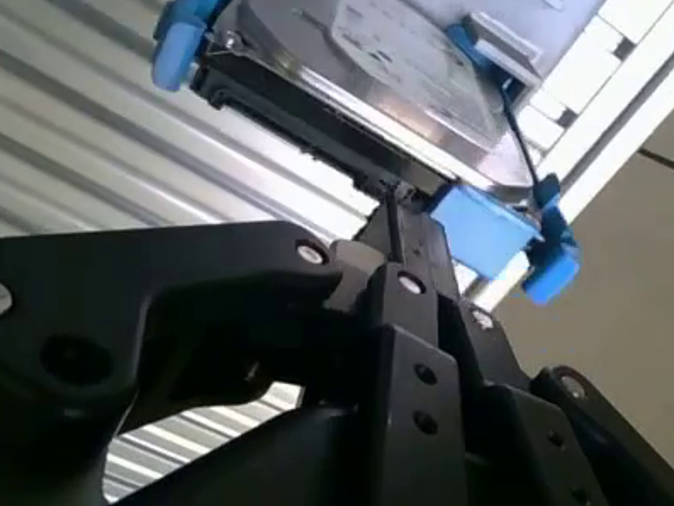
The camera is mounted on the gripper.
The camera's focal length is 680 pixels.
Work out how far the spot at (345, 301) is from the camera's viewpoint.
About 11.5 centimeters
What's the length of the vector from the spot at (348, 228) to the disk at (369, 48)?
About 16.3 centimeters
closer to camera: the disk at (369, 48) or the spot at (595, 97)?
The disk at (369, 48)
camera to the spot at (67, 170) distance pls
About 35.1 centimeters
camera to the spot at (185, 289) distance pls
About 9.3 centimeters
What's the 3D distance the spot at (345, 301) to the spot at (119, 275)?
About 4.0 centimeters
